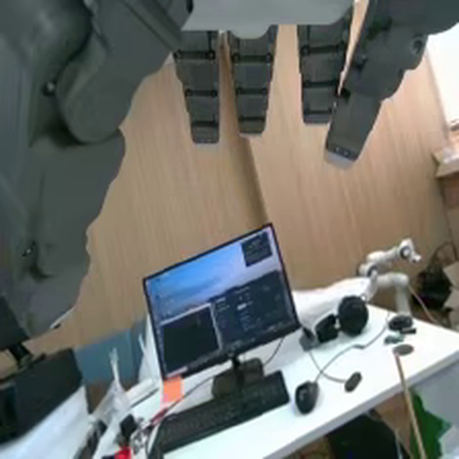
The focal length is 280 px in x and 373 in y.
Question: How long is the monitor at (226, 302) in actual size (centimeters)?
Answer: ~52.3cm

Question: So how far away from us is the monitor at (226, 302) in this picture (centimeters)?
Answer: ~107.8cm

